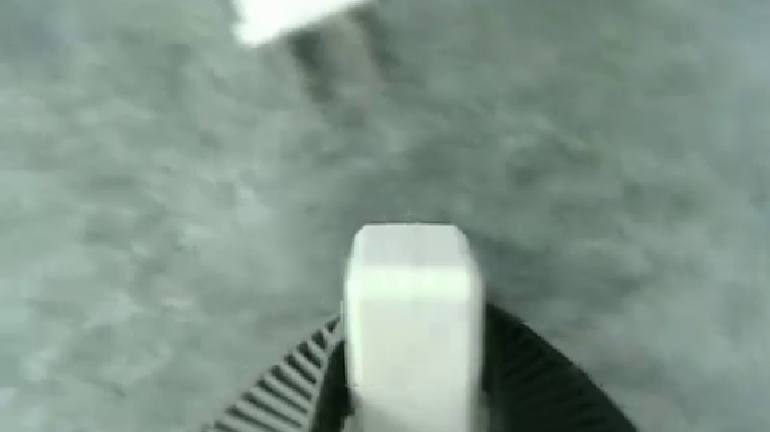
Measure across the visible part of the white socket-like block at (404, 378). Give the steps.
True size ~ 2.3 cm
Edge pixels: (348, 378), (480, 378)
Size in pixels = 480 - 348 = 132 px
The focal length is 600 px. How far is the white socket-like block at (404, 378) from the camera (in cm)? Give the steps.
Depth = focal length * true size / size in pixels = 600 * 2.3 / 132 = 10.5 cm
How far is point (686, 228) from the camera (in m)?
0.136
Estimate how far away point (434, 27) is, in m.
0.121
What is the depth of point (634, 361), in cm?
14.2
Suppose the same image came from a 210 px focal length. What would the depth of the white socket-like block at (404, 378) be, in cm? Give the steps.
Depth = focal length * true size / size in pixels = 210 * 2.3 / 132 = 3.7 cm
